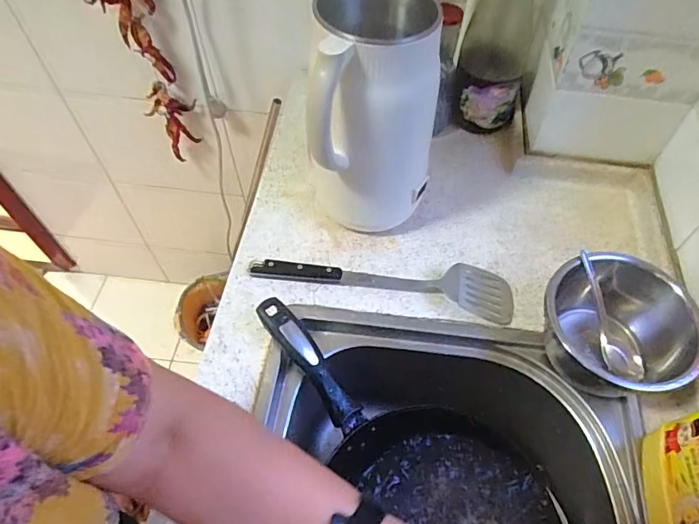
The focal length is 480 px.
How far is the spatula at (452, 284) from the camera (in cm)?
63.0
